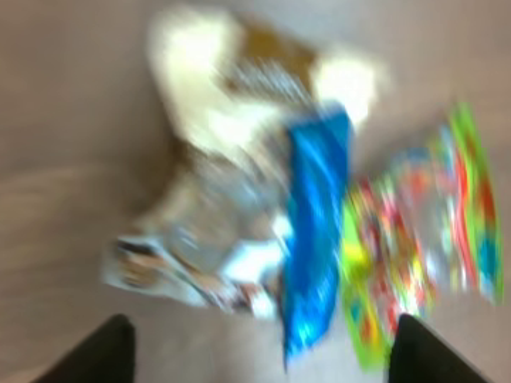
gripper pushed 10 centimeters where it points... still short of the blue packet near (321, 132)?
Answer:
Yes.
Could you work out how far sideways the hand must move to line up with the blue packet (centimeters)? Number only. Count right as positive.
Answer:
4.5
